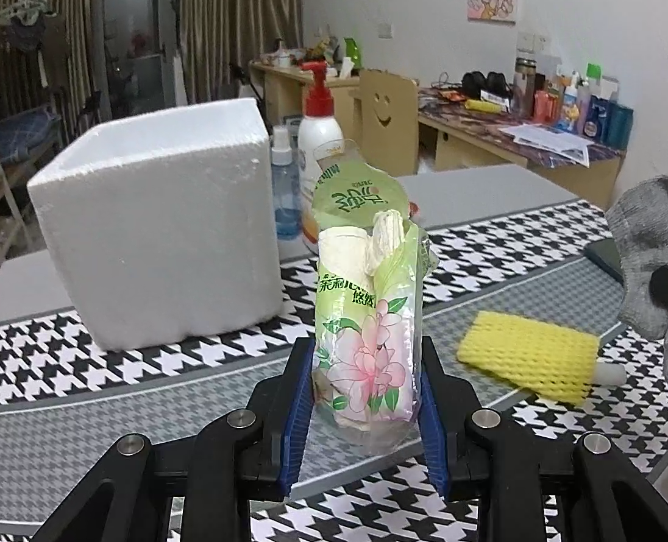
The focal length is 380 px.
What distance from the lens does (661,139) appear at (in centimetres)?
76.1

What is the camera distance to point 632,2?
647mm

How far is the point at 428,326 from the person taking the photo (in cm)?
31.0

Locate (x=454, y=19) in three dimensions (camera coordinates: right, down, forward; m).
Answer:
(0.551, -1.181, 1.405)

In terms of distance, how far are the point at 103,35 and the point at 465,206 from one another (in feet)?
12.49

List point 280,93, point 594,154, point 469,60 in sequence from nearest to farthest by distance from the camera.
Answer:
1. point 594,154
2. point 469,60
3. point 280,93

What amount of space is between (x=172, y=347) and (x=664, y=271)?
33.7 centimetres

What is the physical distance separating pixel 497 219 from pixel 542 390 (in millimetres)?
290

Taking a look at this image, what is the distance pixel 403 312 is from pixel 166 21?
12.813ft

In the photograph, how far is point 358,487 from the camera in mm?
197

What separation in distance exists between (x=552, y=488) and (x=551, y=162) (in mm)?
828

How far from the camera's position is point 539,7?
984 millimetres

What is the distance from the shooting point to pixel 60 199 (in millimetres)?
195

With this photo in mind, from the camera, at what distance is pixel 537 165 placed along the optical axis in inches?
27.48

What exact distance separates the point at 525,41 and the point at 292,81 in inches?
64.26

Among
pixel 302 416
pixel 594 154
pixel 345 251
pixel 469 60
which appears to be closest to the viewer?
pixel 302 416

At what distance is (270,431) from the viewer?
0.259 ft

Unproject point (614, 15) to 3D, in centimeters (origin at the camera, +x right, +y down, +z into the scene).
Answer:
(88.7, -81.3, 73.1)

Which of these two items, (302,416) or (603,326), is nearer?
(302,416)

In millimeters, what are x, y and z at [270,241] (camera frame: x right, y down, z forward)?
(-45, -21, 263)

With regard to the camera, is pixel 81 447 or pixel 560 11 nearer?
pixel 81 447

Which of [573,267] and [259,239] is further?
[573,267]

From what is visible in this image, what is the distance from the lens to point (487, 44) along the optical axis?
1296mm
